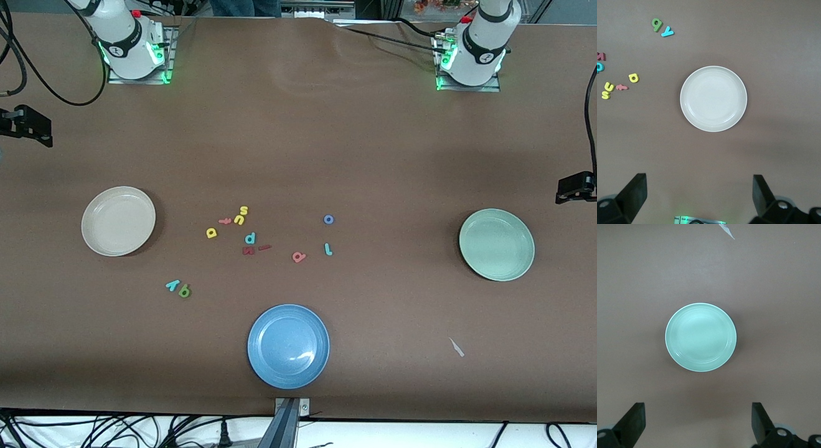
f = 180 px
Query: Range to the beige plate near column 714, row 98, in mm?
Result: 553 mm.
Query: What's the range from the camera to the surface at column 676, row 31, in mm?
Result: 515 mm.
Query: Give the 3D distance separating the surface at column 753, row 89 and the beige plate near column 714, row 98. Use mm.
Result: 125 mm.
Query: How much more distant than the surface at column 640, row 181 is the surface at column 763, row 7, in mm?
Result: 357 mm.
Query: Give me the depth of the surface at column 734, row 85. Use mm.
Result: 537 mm.
Query: Less than 300 mm from the camera: is that where the surface at column 753, row 89 is?
Result: No.
Query: how far is it the surface at column 676, row 31 to the surface at column 782, row 68
Use mm.
Result: 327 mm.
